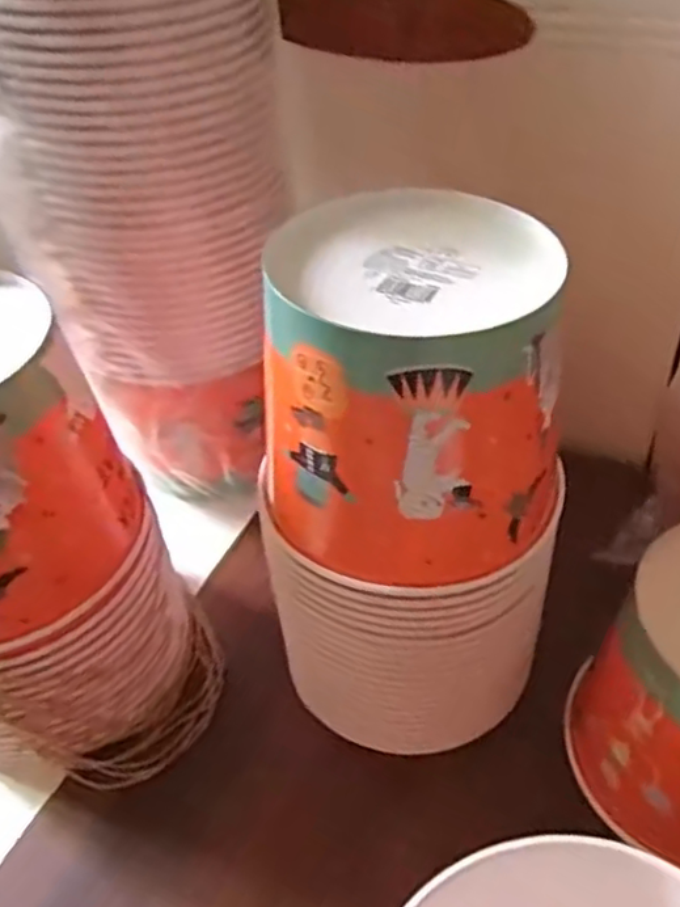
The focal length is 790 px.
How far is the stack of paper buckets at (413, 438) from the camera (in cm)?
43.2
